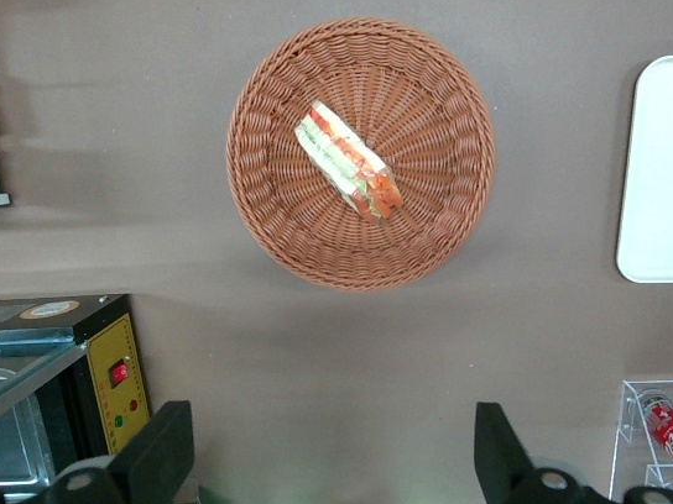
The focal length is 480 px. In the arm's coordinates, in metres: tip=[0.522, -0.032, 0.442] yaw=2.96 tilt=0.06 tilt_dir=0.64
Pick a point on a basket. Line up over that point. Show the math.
Basket: at (271, 200)
Spot straight below the gripper: (375, 225)
Offset right in the picture ≈ -0.123 m
Offset up in the picture ≈ 0.032 m
Picture right, in the arm's axes = (cos(yaw), sin(yaw)) = (cos(2.96), sin(2.96)) = (-0.984, 0.181)
Picture up, in the arm's axes = (-sin(yaw), cos(yaw)) = (-0.181, -0.984)
Move = offset right · picture right + offset up · picture up = -0.123 · (-0.984, 0.181) + 0.032 · (-0.181, -0.984) = (0.115, -0.054) m
Target = tip + move = (0.522, -0.032) + (0.115, -0.054) = (0.637, -0.086) m
Distance to move = √(0.115² + (-0.054)²) = 0.127 m
Lined up already (within 0.02 m)? 0.127 ≥ 0.02, so no
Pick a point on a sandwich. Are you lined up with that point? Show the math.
Sandwich: at (349, 161)
Spot straight below the gripper: (375, 225)
Offset right in the picture ≈ -0.022 m
Offset up in the picture ≈ 0.078 m
Picture right, in the arm's axes = (cos(yaw), sin(yaw)) = (cos(2.96), sin(2.96)) = (-0.984, 0.181)
Picture up, in the arm's axes = (-sin(yaw), cos(yaw)) = (-0.181, -0.984)
Move = offset right · picture right + offset up · picture up = -0.022 · (-0.984, 0.181) + 0.078 · (-0.181, -0.984) = (0.008, -0.081) m
Target = tip + move = (0.522, -0.032) + (0.008, -0.081) = (0.530, -0.113) m
Distance to move = √(0.008² + (-0.081)²) = 0.081 m
Lined up (within 0.02 m)? 0.081 ≥ 0.02, so no
